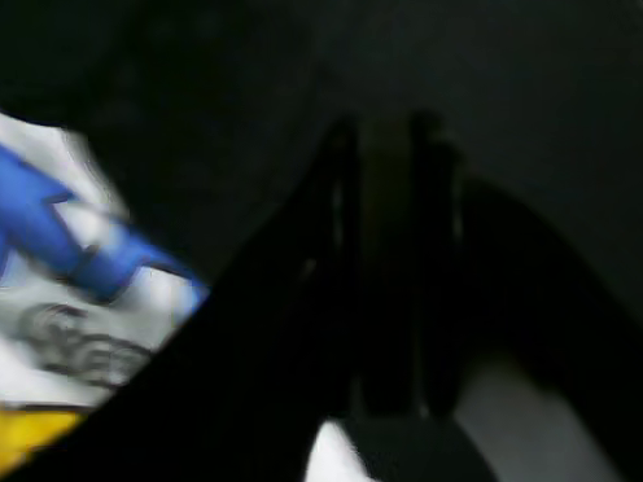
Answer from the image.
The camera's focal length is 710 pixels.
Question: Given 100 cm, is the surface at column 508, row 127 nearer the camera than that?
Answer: yep

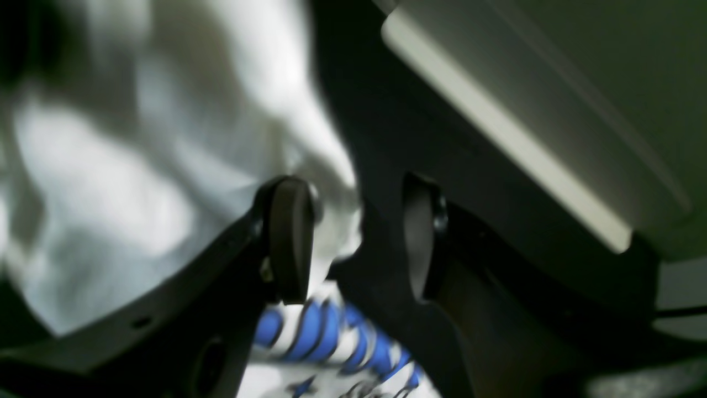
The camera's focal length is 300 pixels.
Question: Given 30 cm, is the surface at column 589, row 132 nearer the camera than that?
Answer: nope

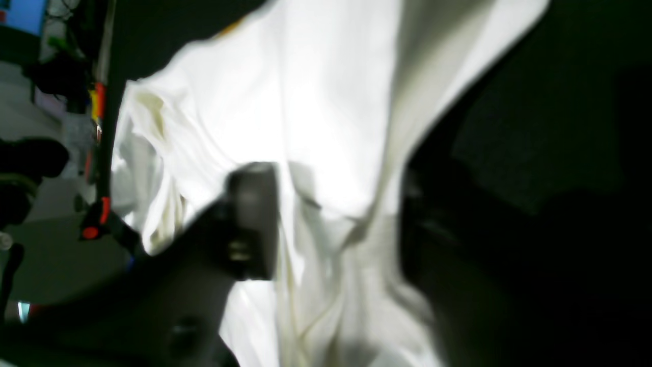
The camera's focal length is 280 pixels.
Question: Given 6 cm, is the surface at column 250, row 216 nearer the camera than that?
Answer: nope

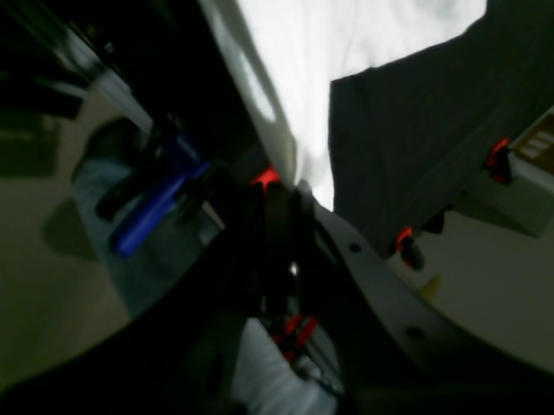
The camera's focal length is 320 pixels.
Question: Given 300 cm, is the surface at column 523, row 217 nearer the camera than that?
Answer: yep

